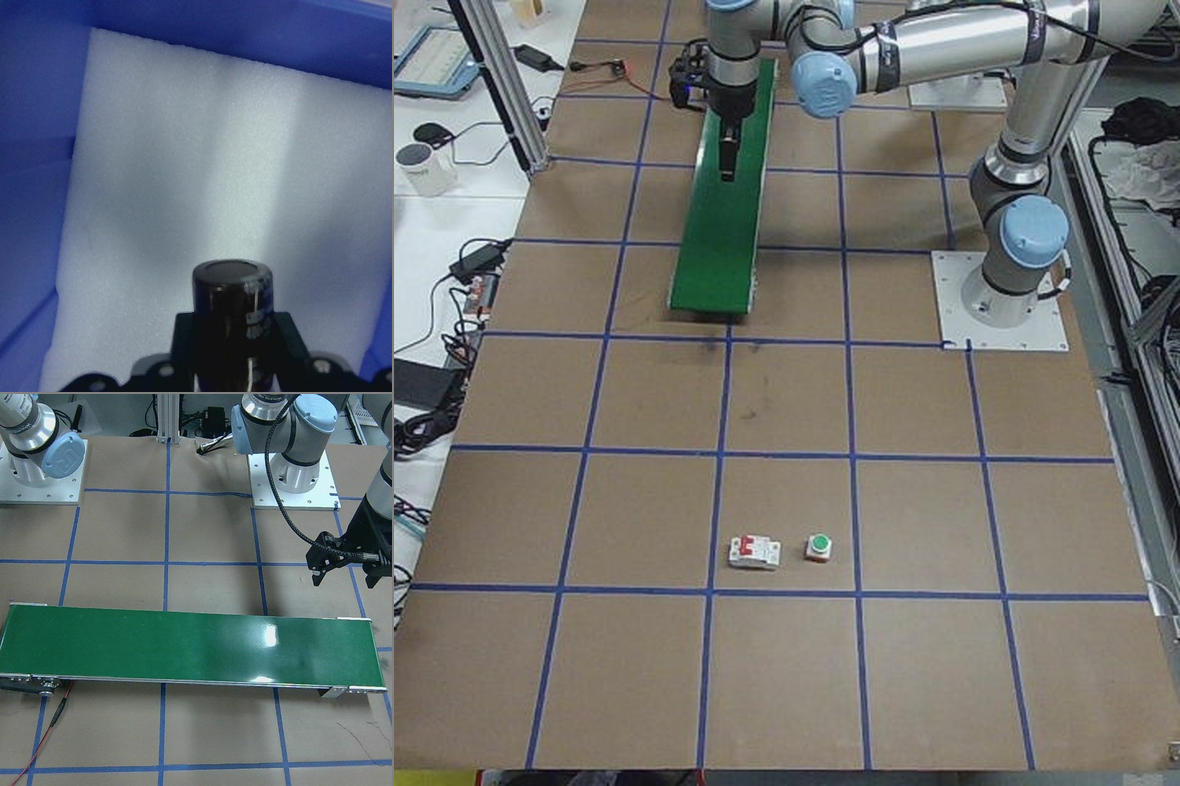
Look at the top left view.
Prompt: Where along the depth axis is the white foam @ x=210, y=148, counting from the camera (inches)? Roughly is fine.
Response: 8 in.

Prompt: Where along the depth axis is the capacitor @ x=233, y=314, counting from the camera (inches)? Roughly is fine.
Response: 5 in.

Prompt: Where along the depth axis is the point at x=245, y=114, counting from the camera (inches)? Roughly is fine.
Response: 8 in.

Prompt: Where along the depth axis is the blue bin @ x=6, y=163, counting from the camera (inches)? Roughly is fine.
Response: 6 in.

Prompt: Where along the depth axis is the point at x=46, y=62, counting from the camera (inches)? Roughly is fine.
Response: 6 in.

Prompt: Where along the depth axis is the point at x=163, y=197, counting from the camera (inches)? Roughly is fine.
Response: 9 in.

